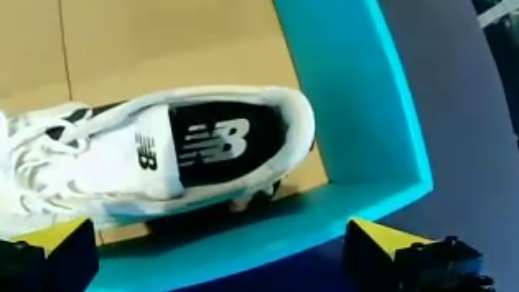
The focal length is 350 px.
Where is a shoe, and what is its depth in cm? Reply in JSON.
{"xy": [170, 152], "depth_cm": 18.7}
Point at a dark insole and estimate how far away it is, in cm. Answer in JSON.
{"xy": [224, 137], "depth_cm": 25.8}
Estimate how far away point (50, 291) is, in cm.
7.5
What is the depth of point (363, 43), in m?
0.21
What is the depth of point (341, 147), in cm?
27.1
